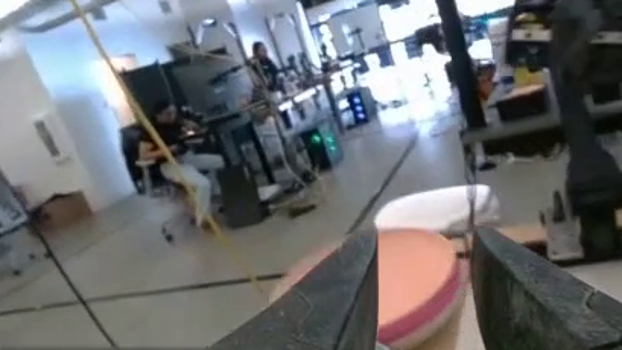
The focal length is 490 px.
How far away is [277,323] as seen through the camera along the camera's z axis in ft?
0.22

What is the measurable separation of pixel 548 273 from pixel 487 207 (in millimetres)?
1589

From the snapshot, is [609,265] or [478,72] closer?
[609,265]

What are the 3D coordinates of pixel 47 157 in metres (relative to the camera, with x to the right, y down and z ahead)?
(-2.884, -0.196, 5.915)

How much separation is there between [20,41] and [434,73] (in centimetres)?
448.1

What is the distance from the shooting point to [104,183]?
6.13 m

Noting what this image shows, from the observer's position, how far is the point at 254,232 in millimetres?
3987

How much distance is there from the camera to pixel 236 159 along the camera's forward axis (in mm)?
4365

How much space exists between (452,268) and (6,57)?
6.42 metres

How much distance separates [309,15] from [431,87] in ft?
4.88

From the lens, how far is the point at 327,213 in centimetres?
379.3

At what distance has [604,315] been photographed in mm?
61

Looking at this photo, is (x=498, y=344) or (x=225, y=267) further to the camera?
(x=225, y=267)

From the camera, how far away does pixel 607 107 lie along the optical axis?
36.23 inches

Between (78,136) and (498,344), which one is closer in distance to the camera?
(498,344)

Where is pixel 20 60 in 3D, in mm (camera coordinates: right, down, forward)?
(-3105, -1247, 5789)

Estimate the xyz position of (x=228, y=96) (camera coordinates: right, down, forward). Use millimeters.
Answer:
(-700, -690, 4476)

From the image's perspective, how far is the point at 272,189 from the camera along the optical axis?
4476mm

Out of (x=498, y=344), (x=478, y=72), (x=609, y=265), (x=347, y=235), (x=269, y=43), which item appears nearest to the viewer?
(x=498, y=344)

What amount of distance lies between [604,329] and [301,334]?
3.9 centimetres

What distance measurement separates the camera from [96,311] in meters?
3.55

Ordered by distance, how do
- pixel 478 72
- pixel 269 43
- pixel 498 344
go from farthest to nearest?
pixel 269 43
pixel 478 72
pixel 498 344

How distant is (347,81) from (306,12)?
833 mm
